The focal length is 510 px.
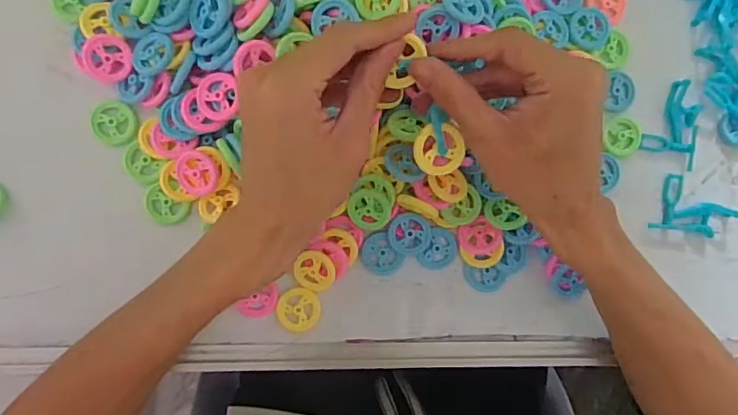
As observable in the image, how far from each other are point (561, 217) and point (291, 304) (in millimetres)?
185

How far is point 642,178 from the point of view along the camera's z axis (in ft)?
1.24

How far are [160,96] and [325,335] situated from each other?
0.639ft

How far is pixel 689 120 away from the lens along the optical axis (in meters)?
0.38

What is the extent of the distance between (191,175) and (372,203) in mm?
120

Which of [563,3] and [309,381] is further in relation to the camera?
[309,381]

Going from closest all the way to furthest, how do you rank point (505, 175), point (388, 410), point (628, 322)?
1. point (505, 175)
2. point (628, 322)
3. point (388, 410)

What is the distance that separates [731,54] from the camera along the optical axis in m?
0.37

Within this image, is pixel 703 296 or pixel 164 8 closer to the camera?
pixel 164 8

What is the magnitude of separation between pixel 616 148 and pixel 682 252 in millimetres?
94

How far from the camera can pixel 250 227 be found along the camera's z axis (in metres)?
0.26

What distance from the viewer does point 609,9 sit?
368 millimetres

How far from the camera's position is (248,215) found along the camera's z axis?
255 millimetres

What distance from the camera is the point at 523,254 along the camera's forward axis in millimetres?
364

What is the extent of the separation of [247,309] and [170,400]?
530mm

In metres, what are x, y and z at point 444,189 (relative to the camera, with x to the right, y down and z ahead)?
(0.050, -0.012, 0.338)

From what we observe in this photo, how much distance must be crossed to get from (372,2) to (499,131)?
126mm

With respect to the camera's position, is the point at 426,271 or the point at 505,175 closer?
the point at 505,175

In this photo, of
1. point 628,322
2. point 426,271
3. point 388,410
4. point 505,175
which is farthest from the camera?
point 388,410

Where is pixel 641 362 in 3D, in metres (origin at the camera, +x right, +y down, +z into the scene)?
(0.171, 0.098, 0.321)

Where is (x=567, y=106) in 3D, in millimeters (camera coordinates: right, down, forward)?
(95, -48, 245)

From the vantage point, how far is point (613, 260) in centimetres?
29.1

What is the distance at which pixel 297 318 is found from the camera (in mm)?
351
